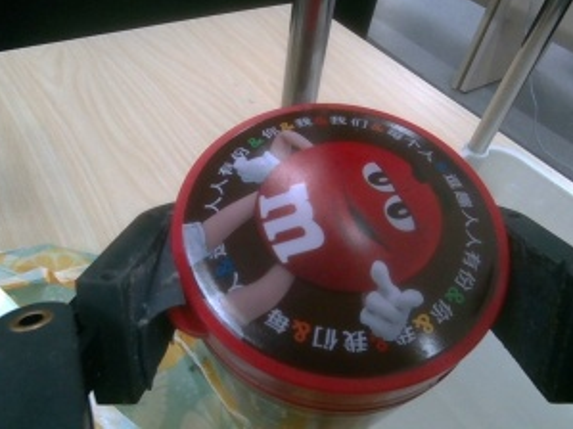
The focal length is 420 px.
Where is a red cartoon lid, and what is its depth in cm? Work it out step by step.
Pixel: (338, 234)
Edges: (175, 257), (506, 257)
Span in pixels = 506 − 175 = 331 px
Real span ≈ 6.2 cm
Depth = focal length × real span / span in pixels = 420 × 6.2 / 331 = 7.9 cm
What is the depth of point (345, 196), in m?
0.082
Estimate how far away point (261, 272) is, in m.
0.073
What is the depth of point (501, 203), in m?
0.303
